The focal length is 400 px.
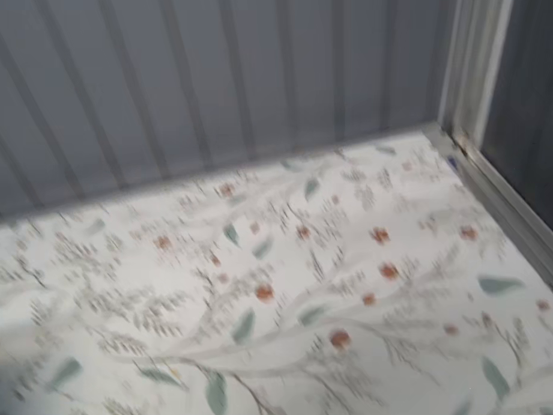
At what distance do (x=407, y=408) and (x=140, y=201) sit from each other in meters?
0.34

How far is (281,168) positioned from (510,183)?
25.2cm

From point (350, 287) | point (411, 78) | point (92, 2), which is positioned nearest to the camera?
point (350, 287)

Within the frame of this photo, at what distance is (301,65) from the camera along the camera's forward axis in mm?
457

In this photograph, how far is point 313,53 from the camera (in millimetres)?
452

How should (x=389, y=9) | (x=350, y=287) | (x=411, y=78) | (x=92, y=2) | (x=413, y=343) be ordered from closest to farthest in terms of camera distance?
1. (x=413, y=343)
2. (x=350, y=287)
3. (x=92, y=2)
4. (x=389, y=9)
5. (x=411, y=78)

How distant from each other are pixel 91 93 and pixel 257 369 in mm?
329

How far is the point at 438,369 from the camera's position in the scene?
278 millimetres

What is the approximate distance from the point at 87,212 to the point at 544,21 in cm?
48.7

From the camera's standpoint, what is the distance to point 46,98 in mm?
431

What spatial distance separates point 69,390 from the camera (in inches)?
11.81

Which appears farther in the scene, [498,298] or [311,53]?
[311,53]

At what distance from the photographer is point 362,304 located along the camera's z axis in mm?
325

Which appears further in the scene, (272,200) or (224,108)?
(224,108)

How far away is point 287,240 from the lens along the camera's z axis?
1.263 ft

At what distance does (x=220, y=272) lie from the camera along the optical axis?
368mm

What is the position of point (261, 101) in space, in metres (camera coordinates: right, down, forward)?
(-0.020, -0.114, 0.475)

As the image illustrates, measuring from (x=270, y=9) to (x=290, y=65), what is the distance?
59 mm

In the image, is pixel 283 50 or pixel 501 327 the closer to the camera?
pixel 501 327

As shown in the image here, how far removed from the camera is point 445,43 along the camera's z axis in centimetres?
47.1

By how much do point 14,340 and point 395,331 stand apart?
323 millimetres

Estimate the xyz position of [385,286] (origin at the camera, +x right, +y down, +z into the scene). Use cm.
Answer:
(8.8, 6.1, 33.3)

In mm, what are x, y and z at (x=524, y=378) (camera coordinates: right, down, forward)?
(161, 105, 267)
